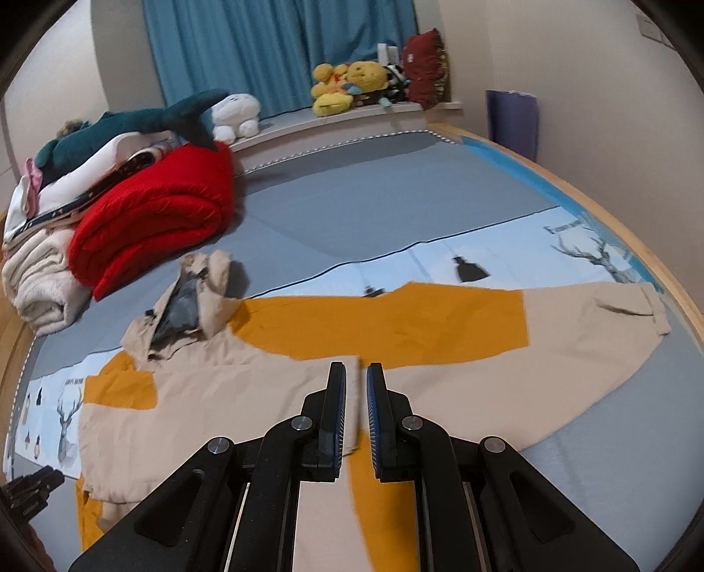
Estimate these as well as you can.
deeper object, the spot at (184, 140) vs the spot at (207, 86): the spot at (207, 86)
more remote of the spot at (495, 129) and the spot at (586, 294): the spot at (495, 129)
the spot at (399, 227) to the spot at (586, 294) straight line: 37.4 cm
